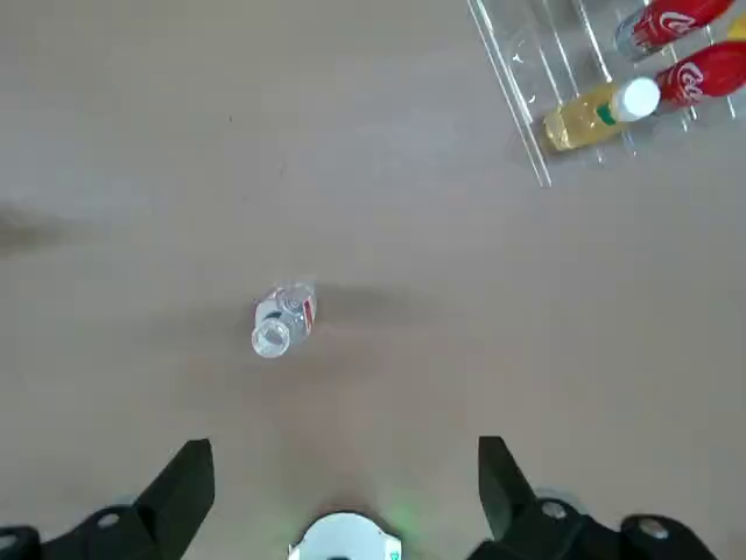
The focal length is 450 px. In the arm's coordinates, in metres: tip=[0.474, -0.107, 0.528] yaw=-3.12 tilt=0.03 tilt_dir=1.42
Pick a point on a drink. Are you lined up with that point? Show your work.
Drink: at (280, 321)
Going straight down, the gripper lands at: (372, 266)
Error right in the image: about -0.101 m
Error up in the image: about -0.041 m
Image right, in the arm's axes = (cos(yaw), sin(yaw)) = (cos(-3.12), sin(-3.12)) = (-1.000, -0.022)
Image up, in the arm's axes = (-sin(yaw), cos(yaw)) = (0.022, -1.000)
Move = error right * image right + error up * image up = -0.101 * (-1.000, -0.022) + (-0.041) * (0.022, -1.000) = (0.100, 0.043) m
New position = tip + move = (0.474, -0.107) + (0.100, 0.043) = (0.574, -0.064) m
Distance to move = sqrt(0.100^2 + 0.043^2) = 0.109 m
Lined up (within 0.02 m)? 0.109 >= 0.02, so no
